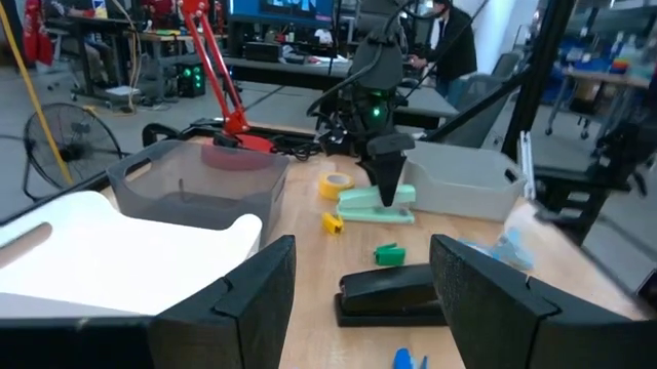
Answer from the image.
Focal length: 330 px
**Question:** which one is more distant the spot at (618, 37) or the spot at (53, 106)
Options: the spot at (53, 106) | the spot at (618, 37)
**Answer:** the spot at (618, 37)

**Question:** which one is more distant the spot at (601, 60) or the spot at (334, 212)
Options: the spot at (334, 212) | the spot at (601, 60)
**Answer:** the spot at (601, 60)

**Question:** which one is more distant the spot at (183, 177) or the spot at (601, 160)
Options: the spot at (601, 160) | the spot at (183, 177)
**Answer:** the spot at (601, 160)

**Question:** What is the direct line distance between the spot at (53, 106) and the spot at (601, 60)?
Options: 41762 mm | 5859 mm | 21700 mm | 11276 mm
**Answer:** 5859 mm

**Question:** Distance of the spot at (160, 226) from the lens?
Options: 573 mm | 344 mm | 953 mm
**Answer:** 344 mm

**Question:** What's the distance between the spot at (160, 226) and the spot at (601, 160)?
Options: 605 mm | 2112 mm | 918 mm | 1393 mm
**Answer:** 918 mm

